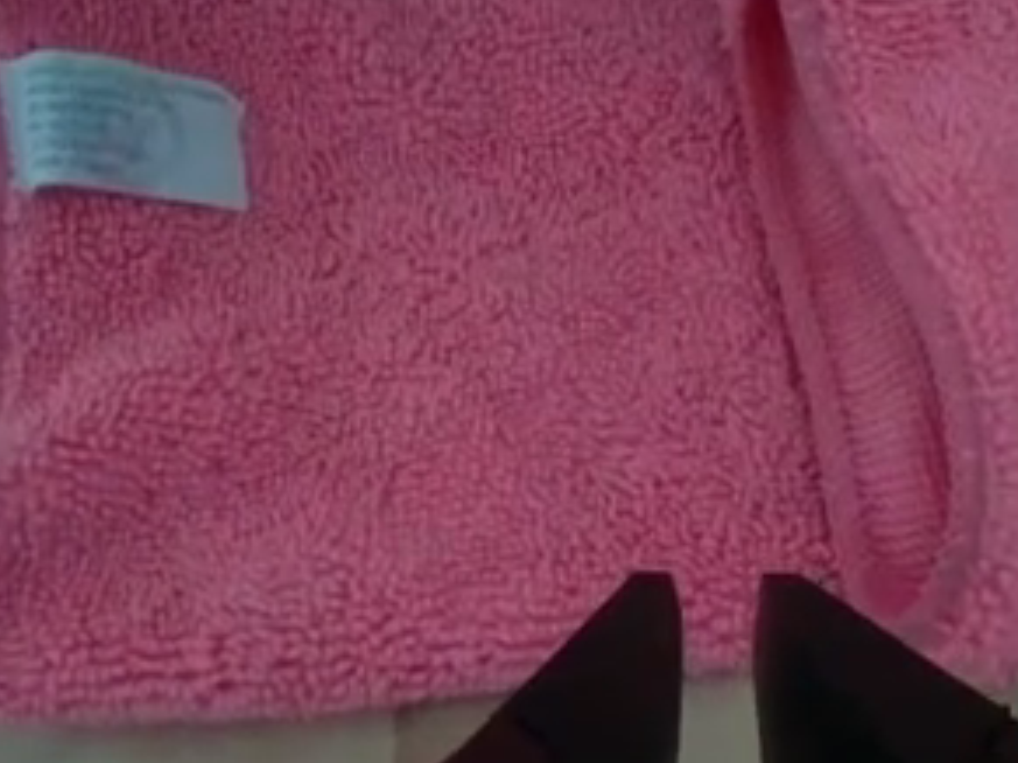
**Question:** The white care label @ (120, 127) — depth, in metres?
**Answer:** About 0.17 metres

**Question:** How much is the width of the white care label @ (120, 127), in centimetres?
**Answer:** About 2 centimetres

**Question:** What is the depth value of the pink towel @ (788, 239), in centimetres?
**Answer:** About 17 centimetres

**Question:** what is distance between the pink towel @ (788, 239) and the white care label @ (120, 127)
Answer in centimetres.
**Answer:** About 10 centimetres

